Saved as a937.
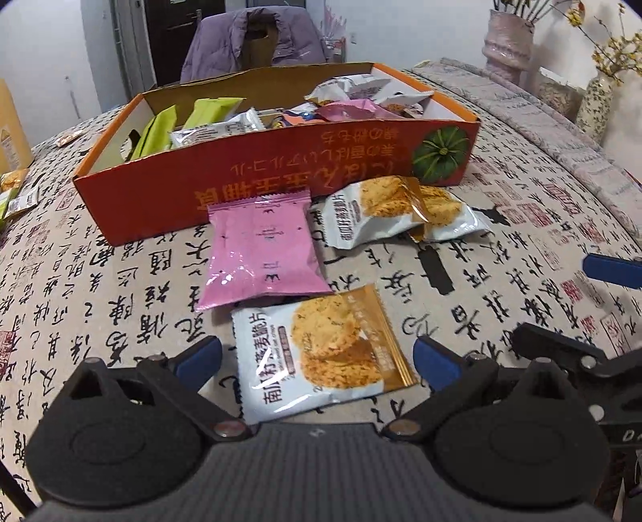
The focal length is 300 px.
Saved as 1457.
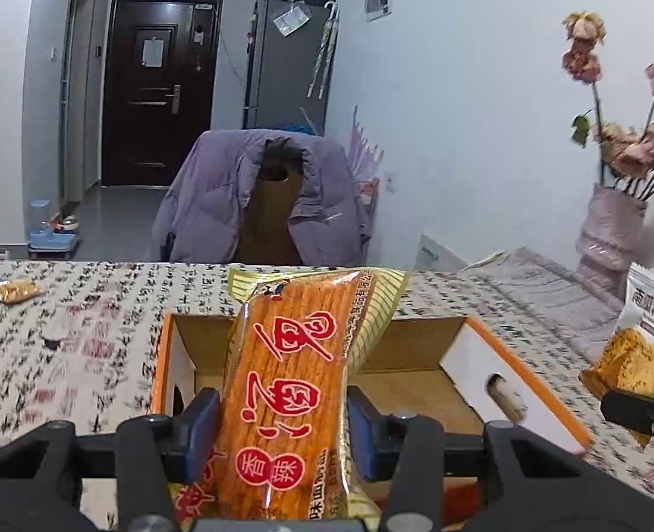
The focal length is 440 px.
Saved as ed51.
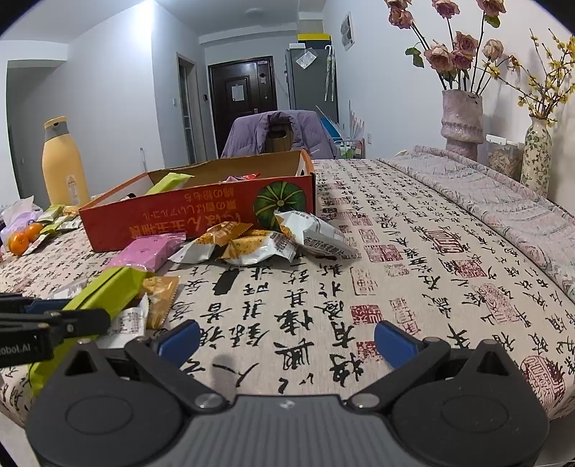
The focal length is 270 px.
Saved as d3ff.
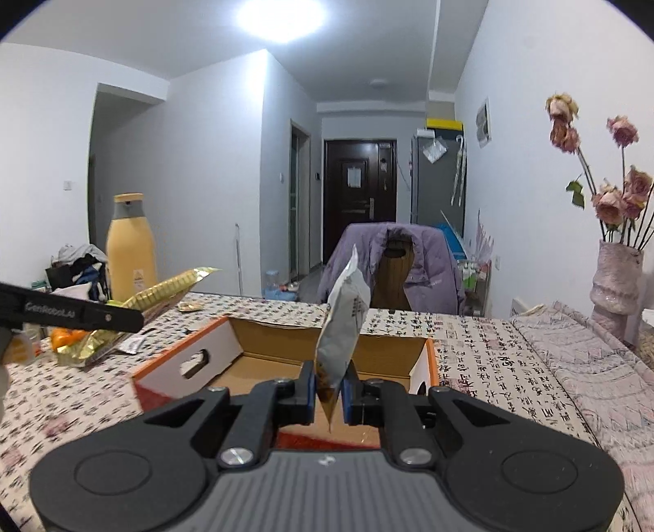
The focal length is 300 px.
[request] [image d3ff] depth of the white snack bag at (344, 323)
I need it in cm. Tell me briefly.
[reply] Maybe 10.6 cm.
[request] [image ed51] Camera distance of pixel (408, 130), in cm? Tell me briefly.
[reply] Depth: 117.6 cm.
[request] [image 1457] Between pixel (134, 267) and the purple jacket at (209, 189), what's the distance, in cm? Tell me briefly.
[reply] Approximately 57.4 cm.
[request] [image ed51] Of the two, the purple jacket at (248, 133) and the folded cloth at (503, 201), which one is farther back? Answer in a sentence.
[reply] I think the purple jacket.
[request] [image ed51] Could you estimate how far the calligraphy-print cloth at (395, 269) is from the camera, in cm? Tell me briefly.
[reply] 23.0 cm or so.
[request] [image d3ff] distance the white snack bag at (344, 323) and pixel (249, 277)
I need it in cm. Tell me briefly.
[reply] Approximately 299.7 cm.
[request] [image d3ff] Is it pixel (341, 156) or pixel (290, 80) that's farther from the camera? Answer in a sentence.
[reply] Pixel (341, 156) is further.
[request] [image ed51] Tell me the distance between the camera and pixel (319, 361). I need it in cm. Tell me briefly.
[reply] 15.3 cm from the camera.
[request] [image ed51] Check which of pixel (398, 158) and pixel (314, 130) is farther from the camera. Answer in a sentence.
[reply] It's pixel (314, 130).
